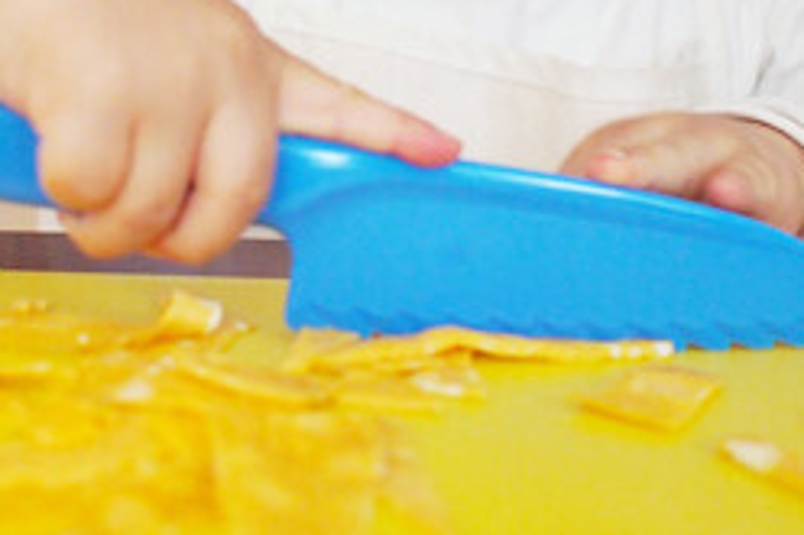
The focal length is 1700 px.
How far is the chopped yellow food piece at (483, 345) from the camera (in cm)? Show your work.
Edges: (292, 350), (671, 345)
True span ≈ 13.1 cm
Span in pixels = √((671 − 292)² + (350 − 345)²) = 379 px
Depth = focal length × true span ÷ span in pixels = 1700 × 13.1 ÷ 379 = 58.8 cm
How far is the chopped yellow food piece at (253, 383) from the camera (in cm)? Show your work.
Edges: (178, 364), (328, 402)
True span ≈ 4.7 cm
Span in pixels = √((328 − 178)² + (402 − 364)²) = 155 px
Depth = focal length × true span ÷ span in pixels = 1700 × 4.7 ÷ 155 = 51.5 cm
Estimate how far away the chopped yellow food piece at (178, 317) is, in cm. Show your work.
Edges: (144, 329), (224, 321)
True span ≈ 2.8 cm
Span in pixels = √((224 − 144)² + (329 − 321)²) = 80 px
Depth = focal length × true span ÷ span in pixels = 1700 × 2.8 ÷ 80 = 59.5 cm
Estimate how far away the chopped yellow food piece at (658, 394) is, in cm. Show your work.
Edges: (582, 394), (698, 419)
True span ≈ 3.7 cm
Span in pixels = √((698 − 582)² + (419 − 394)²) = 119 px
Depth = focal length × true span ÷ span in pixels = 1700 × 3.7 ÷ 119 = 52.9 cm
